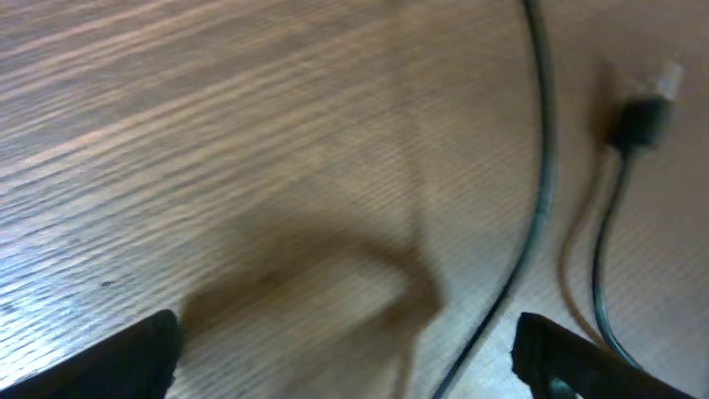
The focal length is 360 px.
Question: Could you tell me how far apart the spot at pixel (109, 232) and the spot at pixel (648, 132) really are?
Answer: 0.18 m

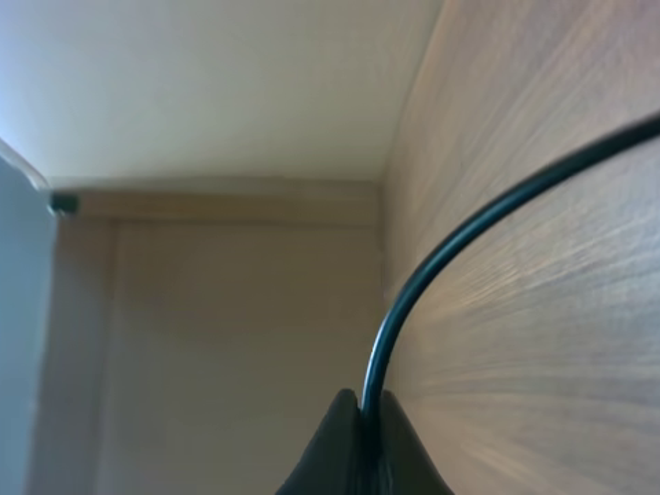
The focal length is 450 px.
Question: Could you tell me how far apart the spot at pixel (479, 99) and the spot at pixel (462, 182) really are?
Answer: 0.09 m

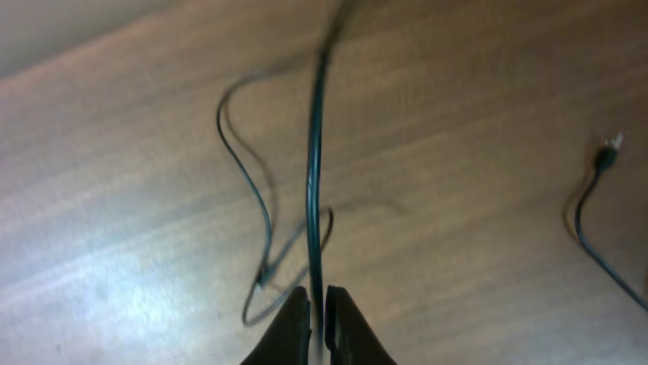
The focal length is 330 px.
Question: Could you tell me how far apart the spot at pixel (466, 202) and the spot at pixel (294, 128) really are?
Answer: 0.17 m

